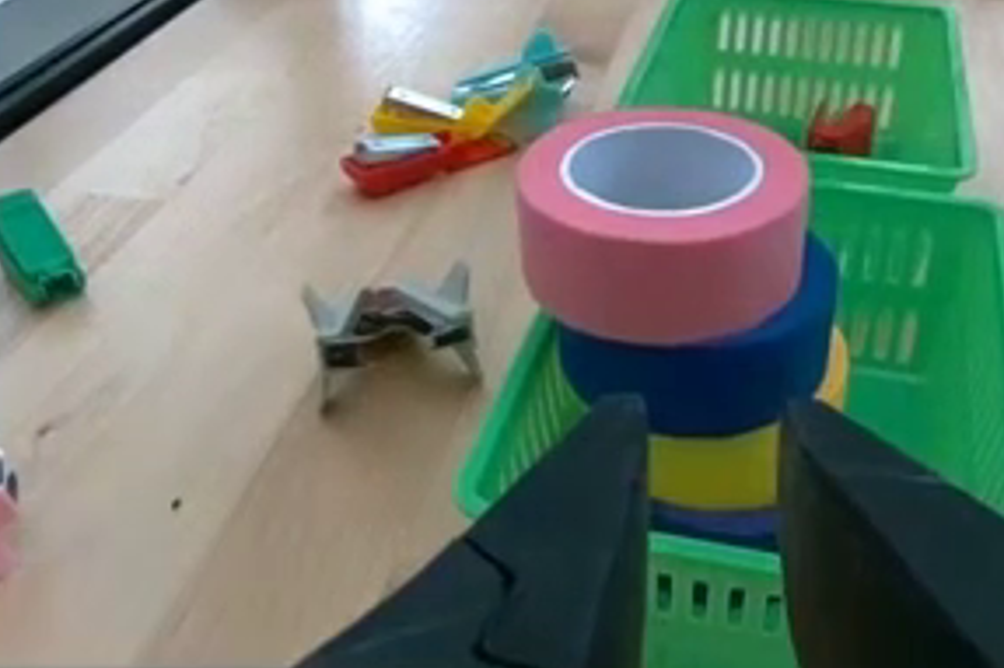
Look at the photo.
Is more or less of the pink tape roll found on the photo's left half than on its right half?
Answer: less
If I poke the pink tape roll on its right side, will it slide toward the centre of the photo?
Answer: yes
